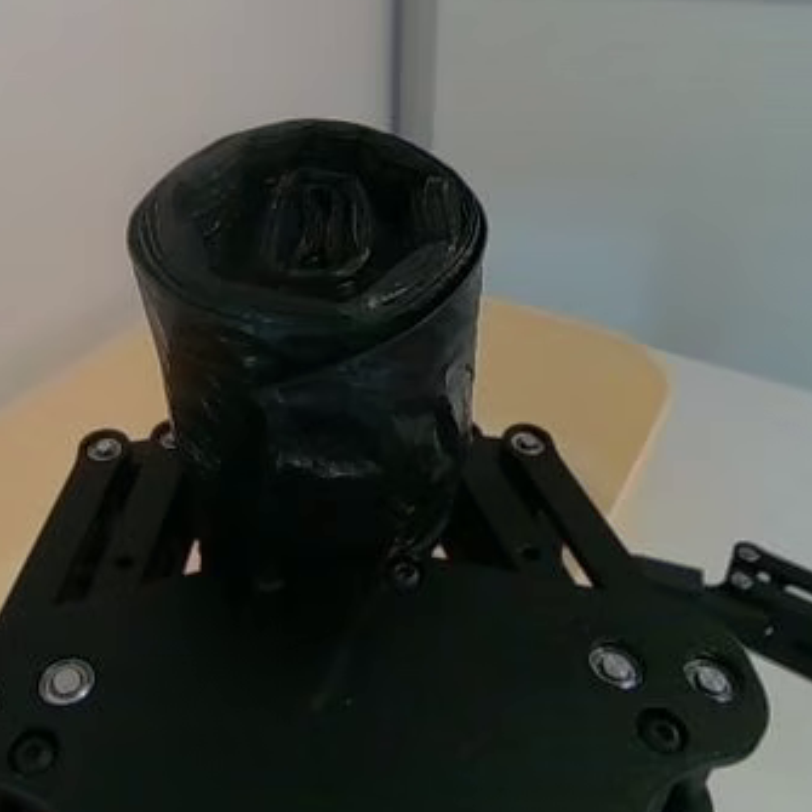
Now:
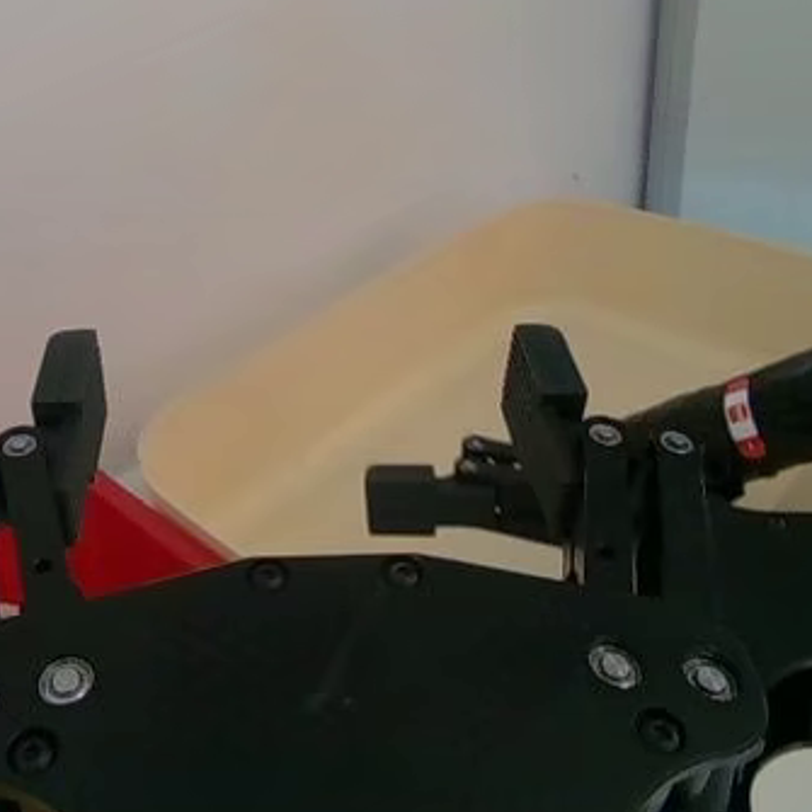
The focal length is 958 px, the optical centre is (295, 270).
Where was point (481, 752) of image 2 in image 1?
on the gripper
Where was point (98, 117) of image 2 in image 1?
out of view
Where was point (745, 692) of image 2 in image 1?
on the gripper
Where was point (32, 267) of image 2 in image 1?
out of view
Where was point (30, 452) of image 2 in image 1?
on the gripper
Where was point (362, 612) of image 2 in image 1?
on the gripper
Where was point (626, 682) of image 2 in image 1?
on the gripper
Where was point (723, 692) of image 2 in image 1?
on the gripper
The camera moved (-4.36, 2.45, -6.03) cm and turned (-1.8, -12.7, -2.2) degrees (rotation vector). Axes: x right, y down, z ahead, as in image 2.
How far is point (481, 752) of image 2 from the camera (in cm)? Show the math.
Match in image 1: it moves with the camera, so can't triangulate
Depth by eye ≈ 10.1 cm
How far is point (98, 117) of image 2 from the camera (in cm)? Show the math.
Match in image 1: out of view, so can't triangulate
Depth by eye ≈ 47.0 cm
